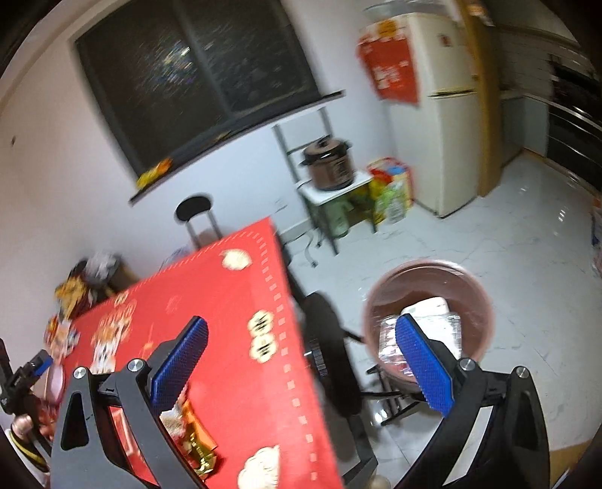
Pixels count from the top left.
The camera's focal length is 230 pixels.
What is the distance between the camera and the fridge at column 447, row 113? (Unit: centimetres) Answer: 93.4 centimetres
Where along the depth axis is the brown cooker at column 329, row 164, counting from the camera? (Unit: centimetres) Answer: 115.7 centimetres
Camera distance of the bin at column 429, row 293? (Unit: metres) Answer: 0.471 metres
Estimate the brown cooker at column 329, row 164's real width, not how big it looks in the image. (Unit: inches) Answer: 10.2 inches
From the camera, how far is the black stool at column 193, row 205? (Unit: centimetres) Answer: 112.3 centimetres
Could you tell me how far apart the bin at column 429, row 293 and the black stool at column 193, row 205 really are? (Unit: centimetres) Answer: 113.3 centimetres
